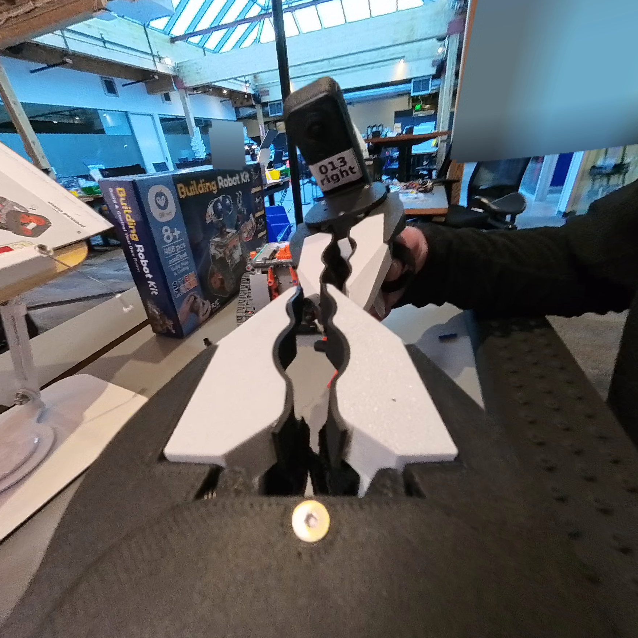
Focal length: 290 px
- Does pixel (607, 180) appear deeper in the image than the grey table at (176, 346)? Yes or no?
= Yes
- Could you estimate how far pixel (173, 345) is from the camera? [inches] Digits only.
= 17.3
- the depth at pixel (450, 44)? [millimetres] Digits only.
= 5024
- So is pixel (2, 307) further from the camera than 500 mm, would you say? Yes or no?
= No
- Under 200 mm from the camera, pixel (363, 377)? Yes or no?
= Yes
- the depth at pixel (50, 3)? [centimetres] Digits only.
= 404.4
